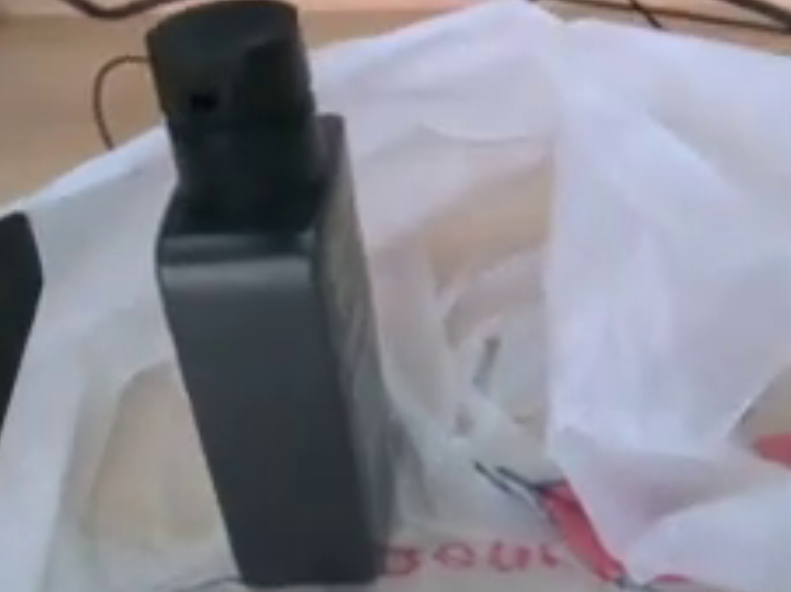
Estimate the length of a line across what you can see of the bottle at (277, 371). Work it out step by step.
True size ≈ 13.9 cm
Edges: (217, 1), (312, 582)
Size in the image = sqrt((312 - 217)^2 + (582 - 1)^2) = 589 px
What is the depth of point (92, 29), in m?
0.614
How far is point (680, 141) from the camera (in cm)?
30.5
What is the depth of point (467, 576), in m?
0.287
